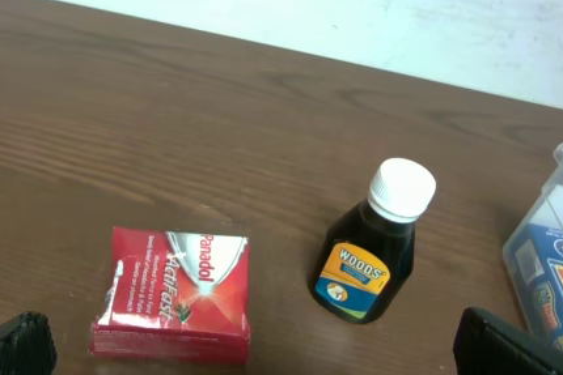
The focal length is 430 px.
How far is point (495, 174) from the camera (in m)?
0.435
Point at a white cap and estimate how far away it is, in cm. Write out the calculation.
Location: (402, 188)
Opposite edges: (385, 217), (416, 163)
Apparent size = sqrt((416 - 385)^2 + (217 - 163)^2) = 62 px
True size ≈ 3.3 cm
Distance from the camera = focal length * true size / apparent size = 430 * 3.3 / 62 = 22.9 cm
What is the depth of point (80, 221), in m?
0.309
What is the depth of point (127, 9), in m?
0.596
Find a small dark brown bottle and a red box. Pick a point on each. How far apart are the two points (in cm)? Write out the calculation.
Small dark brown bottle: pixel (364, 267), depth ≈ 24.4 cm
Red box: pixel (176, 305), depth ≈ 23.3 cm
Offset across the image ≈ 10.8 cm
Depth offset = 24.4 - 23.3 = 1.1 cm
Distance = sqrt(offset across the image^2 + depth offset^2) = sqrt(10.8^2 + 1.1^2) = 10.9 cm
